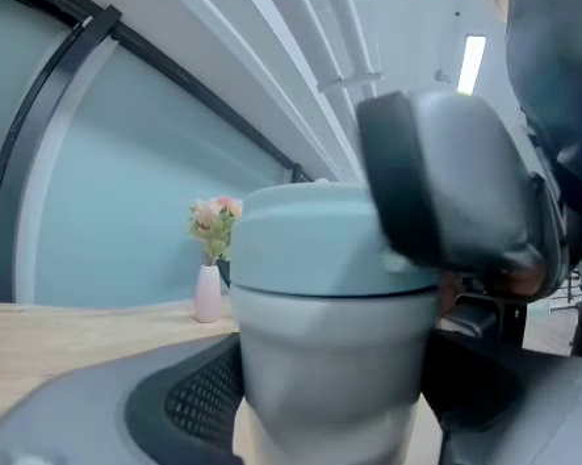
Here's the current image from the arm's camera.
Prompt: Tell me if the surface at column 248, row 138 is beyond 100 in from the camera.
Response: no

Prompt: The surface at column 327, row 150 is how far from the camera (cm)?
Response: 187.4

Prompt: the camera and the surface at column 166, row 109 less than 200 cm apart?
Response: yes

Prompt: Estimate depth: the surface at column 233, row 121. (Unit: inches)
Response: 48.4

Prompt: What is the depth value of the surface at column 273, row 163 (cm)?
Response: 168.2

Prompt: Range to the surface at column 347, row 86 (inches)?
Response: 41.5

